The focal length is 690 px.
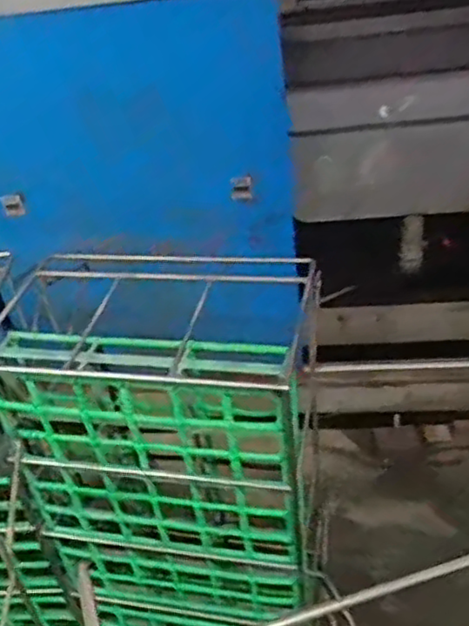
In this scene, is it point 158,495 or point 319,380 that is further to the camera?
point 319,380

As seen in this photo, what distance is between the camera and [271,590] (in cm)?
125.9

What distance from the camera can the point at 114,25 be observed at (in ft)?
4.58

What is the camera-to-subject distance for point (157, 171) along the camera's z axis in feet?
5.29

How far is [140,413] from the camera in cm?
106.1

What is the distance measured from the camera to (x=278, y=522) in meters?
1.15

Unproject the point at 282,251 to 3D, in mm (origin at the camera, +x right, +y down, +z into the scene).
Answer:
(118, -152, 1740)

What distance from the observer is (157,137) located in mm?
1530

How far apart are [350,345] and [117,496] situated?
109.3cm

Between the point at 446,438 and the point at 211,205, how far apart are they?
0.90m

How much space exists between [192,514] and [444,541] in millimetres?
763

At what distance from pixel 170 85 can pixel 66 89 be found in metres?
0.26

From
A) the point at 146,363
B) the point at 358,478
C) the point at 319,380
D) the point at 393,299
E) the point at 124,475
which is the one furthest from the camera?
the point at 393,299

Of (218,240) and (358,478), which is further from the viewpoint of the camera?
(358,478)

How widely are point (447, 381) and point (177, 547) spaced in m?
0.86

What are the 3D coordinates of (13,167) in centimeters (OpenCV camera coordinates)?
(-51.7, -33.9, 163.9)

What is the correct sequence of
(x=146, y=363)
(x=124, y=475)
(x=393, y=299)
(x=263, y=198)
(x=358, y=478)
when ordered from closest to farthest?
(x=146, y=363), (x=124, y=475), (x=263, y=198), (x=358, y=478), (x=393, y=299)

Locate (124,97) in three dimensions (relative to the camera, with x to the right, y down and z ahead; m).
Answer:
(-0.232, -0.452, 1.496)

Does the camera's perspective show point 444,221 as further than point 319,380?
Yes

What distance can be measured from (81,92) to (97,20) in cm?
16.9

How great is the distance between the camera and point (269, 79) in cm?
129.9

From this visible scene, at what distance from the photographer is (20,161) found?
163.8cm

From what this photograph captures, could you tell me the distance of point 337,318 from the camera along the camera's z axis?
2.03 meters
